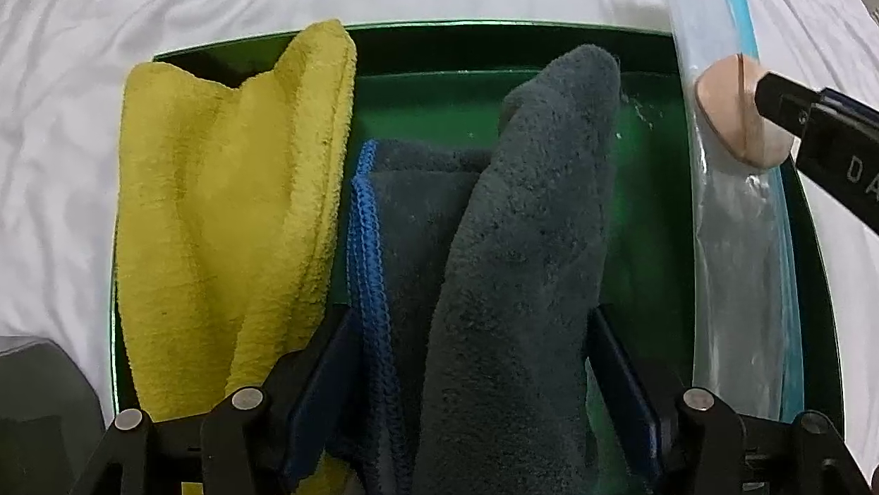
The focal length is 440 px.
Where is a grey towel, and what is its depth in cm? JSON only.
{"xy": [485, 294], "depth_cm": 9.2}
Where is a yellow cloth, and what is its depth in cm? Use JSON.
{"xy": [229, 180], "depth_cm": 13.7}
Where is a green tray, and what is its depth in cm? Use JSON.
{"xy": [429, 81], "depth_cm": 17.8}
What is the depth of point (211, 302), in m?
0.117
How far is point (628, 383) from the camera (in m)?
0.081
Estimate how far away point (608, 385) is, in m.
0.092
